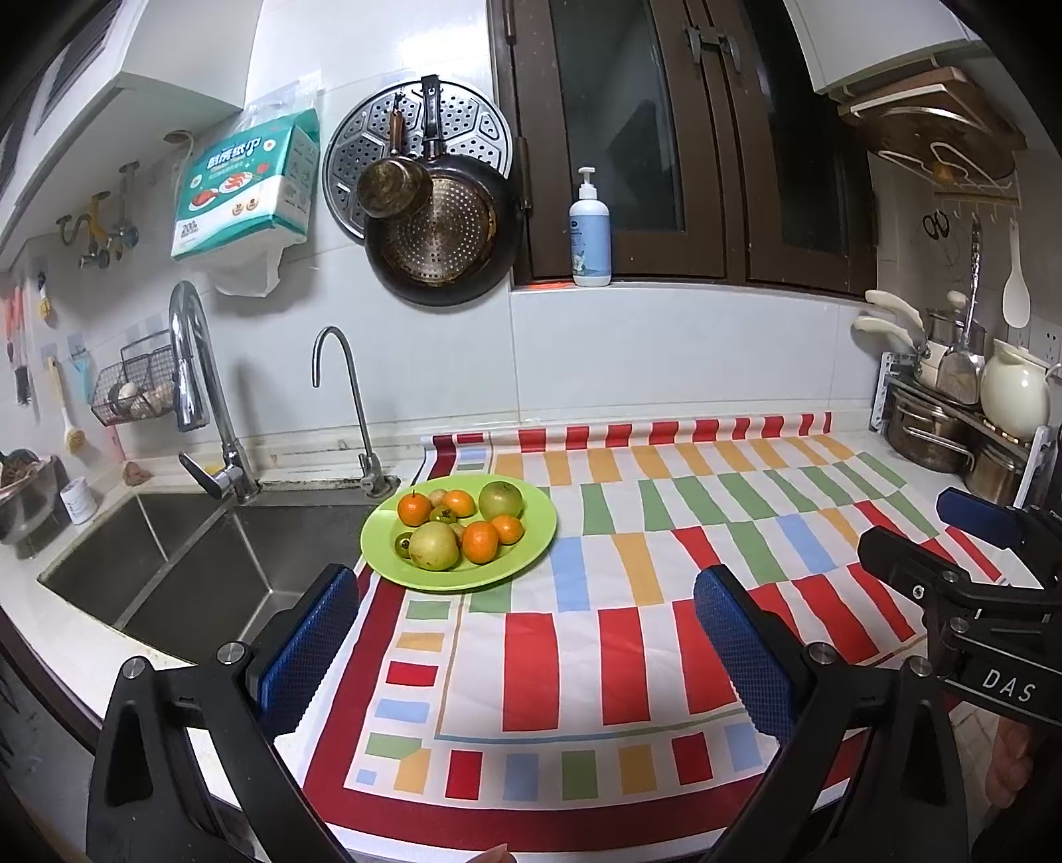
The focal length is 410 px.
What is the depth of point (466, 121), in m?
0.44
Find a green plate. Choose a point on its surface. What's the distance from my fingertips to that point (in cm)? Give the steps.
Where the fingertips would meet: at (525, 557), depth: about 13.1 cm
Green plate: at (381, 528), depth: about 44.4 cm
Ahead = object depth - fingertip depth = 44.4 - 13.1 = 31.3 cm
Right of the fingertips: about -16.6 cm
Down from the fingertips: about 5.5 cm
Straight-line distance = sqrt(ahead^2 + right^2 + down^2) = sqrt(31.3^2 + (-16.6)^2 + 5.5^2) = 35.9 cm
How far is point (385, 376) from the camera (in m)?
0.62
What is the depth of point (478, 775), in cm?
20.1
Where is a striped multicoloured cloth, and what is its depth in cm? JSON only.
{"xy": [551, 696], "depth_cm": 25.9}
